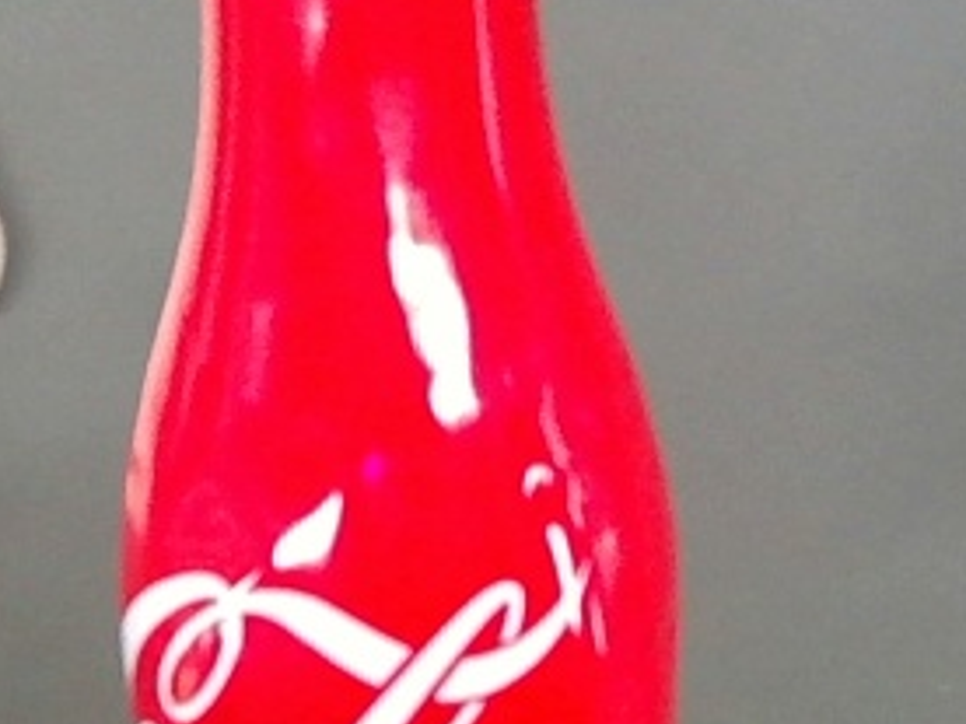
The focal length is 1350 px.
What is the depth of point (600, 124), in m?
0.496
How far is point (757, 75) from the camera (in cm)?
49.9
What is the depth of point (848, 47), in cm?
50.1
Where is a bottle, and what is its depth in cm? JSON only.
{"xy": [400, 631], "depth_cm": 10.1}
